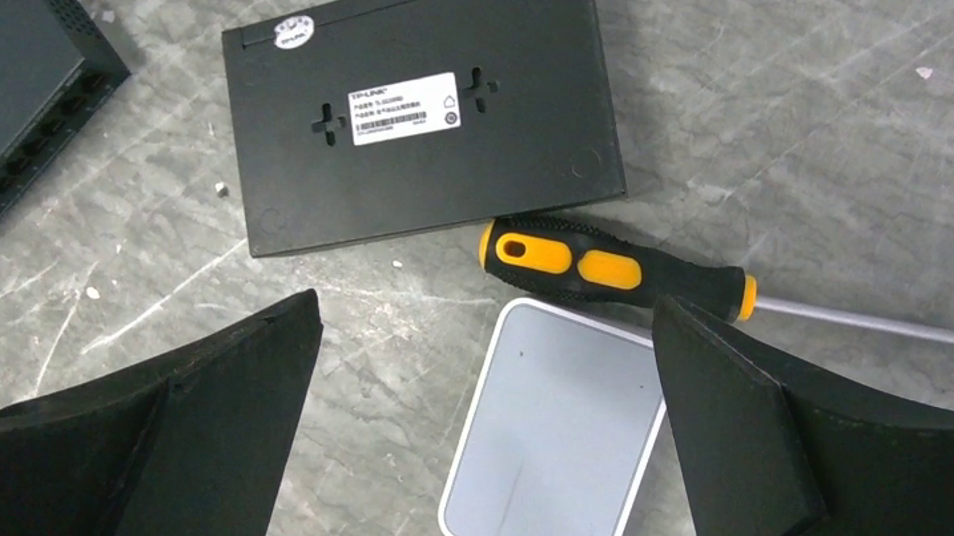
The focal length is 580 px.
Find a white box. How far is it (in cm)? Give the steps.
Position in the image: (559, 431)
Edge pixels: (469, 414), (643, 472)
Span in pixels = √((643 − 469)² + (472 − 414)²) = 183 px
Physical span ≈ 6.9 cm
Depth = focal length × physical span / span in pixels = 580 × 6.9 / 183 = 21.9 cm
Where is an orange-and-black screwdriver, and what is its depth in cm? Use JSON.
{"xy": [612, 269], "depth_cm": 20.9}
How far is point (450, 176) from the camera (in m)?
0.224
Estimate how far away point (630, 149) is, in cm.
23.3
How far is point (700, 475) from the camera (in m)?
0.114
